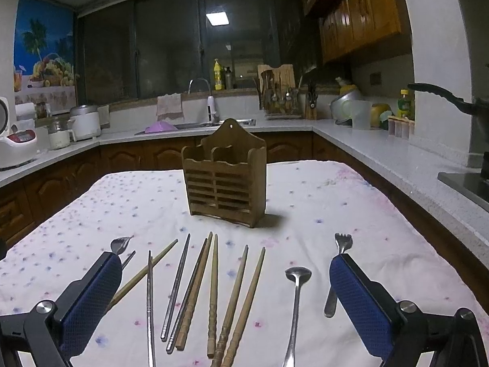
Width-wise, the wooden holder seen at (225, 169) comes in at 15.7cm.
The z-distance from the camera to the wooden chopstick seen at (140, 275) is 31.9cm.
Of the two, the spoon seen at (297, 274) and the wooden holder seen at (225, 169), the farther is the wooden holder.
